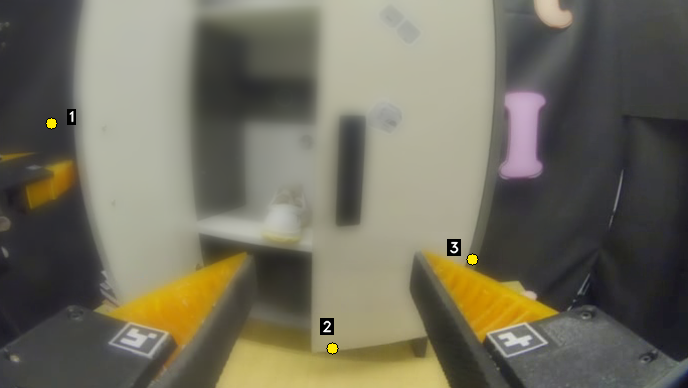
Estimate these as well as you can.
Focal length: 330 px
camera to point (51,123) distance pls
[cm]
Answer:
Approximately 55.0 cm
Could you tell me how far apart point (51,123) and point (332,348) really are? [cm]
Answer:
Approximately 86.8 cm
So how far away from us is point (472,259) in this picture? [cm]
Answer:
Approximately 50.0 cm
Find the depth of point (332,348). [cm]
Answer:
Approximately 52.9 cm
